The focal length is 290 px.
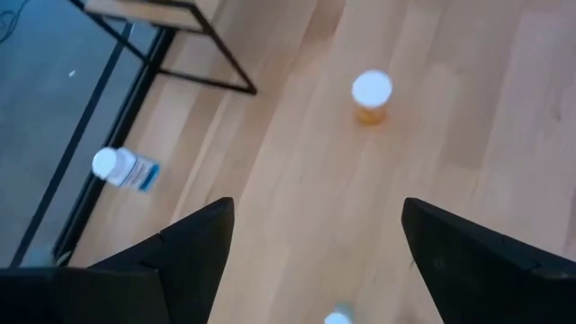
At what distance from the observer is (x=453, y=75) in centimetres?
38.7

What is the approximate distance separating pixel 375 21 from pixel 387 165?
0.735 ft

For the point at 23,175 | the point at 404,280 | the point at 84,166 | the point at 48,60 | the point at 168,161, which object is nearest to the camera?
the point at 404,280

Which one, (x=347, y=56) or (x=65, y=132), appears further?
(x=65, y=132)

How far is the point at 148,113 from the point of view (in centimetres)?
49.7

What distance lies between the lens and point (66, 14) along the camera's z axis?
2.01 metres

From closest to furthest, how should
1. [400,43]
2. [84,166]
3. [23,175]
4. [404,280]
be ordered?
[404,280] < [400,43] < [84,166] < [23,175]

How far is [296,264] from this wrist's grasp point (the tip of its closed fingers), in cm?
28.7

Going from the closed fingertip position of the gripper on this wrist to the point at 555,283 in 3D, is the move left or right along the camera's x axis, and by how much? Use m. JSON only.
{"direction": "right", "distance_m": 0.036}

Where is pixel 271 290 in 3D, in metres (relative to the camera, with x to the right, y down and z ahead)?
(-0.025, 0.162, 0.375)

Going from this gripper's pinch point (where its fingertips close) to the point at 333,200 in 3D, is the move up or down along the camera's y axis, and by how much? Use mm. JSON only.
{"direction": "down", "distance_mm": 28}

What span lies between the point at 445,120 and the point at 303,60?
0.22 m

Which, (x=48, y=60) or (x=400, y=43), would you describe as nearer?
(x=400, y=43)

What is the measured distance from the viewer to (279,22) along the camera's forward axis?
0.48m

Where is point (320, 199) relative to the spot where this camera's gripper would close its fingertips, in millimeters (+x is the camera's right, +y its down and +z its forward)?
(30, 27, 279)

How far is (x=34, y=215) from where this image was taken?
159.9cm

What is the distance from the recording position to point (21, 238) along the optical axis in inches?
63.53

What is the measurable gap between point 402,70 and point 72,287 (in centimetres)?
43.7

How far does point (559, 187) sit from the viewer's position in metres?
0.33

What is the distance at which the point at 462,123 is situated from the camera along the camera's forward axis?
0.37 metres

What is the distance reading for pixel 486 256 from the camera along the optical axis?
65 mm

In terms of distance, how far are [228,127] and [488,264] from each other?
42.0 centimetres

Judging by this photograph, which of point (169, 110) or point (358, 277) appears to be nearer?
point (358, 277)

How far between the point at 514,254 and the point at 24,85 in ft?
8.75

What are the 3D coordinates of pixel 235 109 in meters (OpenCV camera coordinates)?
(-0.086, -0.087, 0.457)

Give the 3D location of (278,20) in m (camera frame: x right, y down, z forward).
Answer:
(-0.020, -0.239, 0.480)
